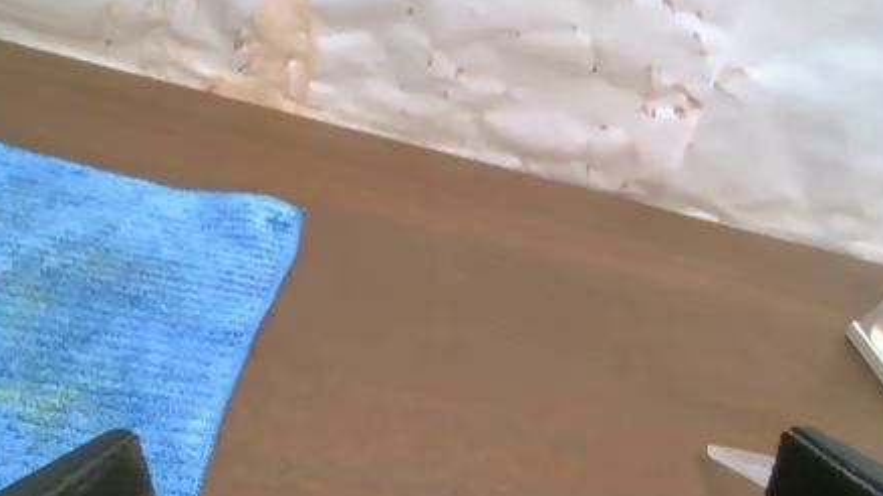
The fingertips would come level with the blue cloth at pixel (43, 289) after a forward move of 0.20 m.
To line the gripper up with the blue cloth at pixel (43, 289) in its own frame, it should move 0.22 m left and 0.10 m down.
